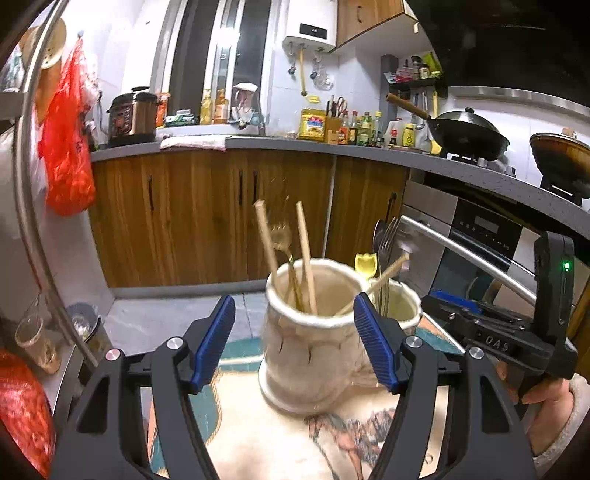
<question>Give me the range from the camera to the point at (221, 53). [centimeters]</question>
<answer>About 115 centimeters from the camera.</answer>
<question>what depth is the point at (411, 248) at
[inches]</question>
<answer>About 24 inches.</answer>
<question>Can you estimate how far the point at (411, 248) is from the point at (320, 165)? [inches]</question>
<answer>It's about 23 inches.</answer>
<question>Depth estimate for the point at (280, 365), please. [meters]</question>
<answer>About 0.17 meters from the camera.</answer>
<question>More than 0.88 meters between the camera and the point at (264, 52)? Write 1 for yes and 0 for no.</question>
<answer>1</answer>
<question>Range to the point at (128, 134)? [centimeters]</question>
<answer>It's 75 centimeters away.</answer>
